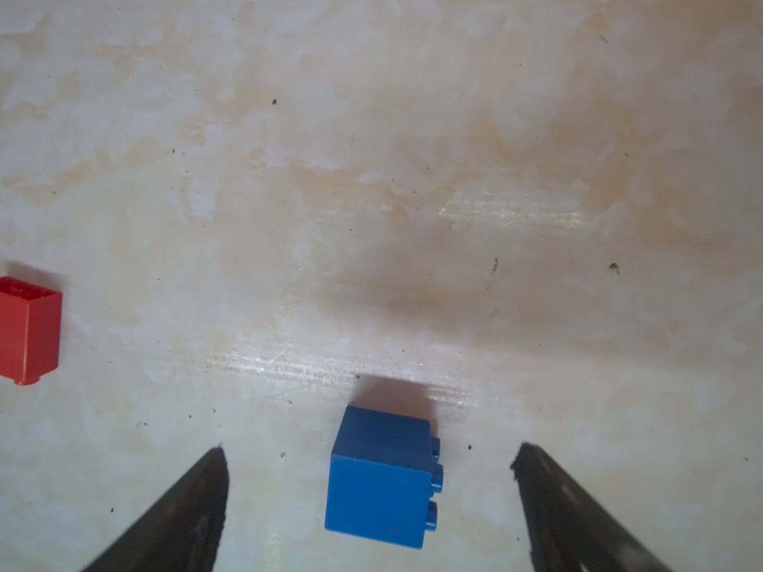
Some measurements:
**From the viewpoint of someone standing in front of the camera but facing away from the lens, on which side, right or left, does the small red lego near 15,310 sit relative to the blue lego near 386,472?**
left

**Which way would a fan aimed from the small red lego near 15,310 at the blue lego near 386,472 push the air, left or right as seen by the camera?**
right

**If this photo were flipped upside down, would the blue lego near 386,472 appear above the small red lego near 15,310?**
yes

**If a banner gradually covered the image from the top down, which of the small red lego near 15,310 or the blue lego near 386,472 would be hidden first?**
the small red lego

